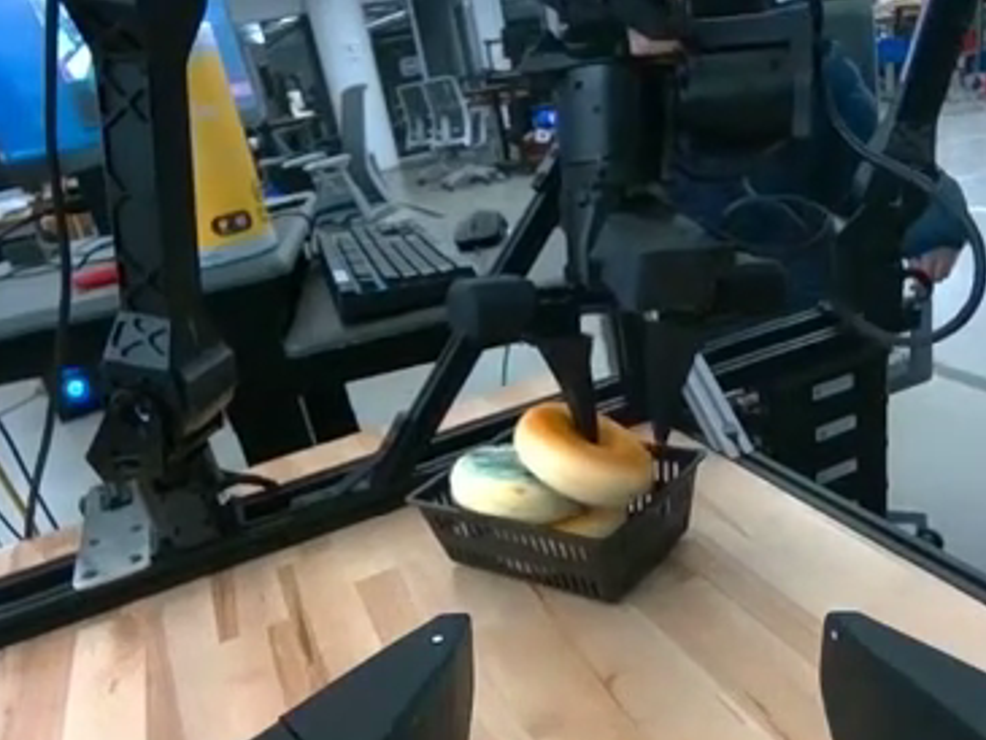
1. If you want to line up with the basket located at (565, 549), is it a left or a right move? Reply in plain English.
Pretty sure it's left.
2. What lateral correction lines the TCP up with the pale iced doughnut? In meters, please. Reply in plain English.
Approximately 0.057m to the left.
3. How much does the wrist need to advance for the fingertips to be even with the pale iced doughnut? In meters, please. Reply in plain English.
Close to 0.376m.
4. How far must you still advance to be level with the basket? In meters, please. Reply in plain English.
Estimated 0.350m.
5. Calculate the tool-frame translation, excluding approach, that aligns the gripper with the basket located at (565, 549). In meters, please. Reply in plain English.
Go 0.015m to the left and 0.141m down.
